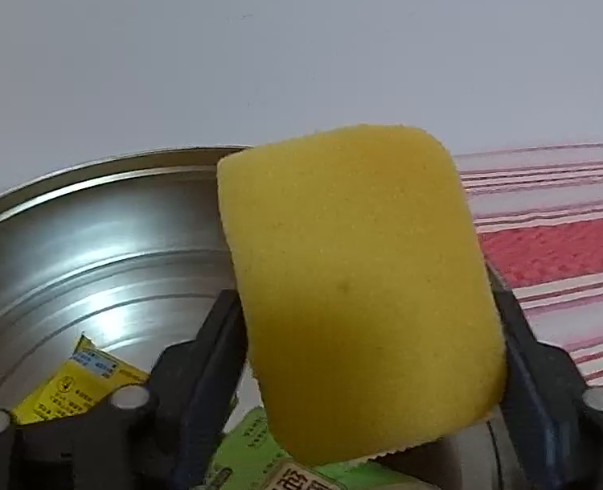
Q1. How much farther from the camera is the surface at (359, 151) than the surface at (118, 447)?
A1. 3.2 centimetres

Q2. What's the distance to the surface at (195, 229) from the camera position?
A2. 25.6 centimetres

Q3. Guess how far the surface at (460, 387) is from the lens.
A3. 9.2 centimetres

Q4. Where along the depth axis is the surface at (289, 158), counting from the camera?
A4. 10.4 centimetres

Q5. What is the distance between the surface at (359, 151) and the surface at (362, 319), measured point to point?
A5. 3.5 centimetres

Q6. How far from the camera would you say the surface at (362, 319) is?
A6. 9.5 centimetres

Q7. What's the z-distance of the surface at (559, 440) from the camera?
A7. 6.8 centimetres

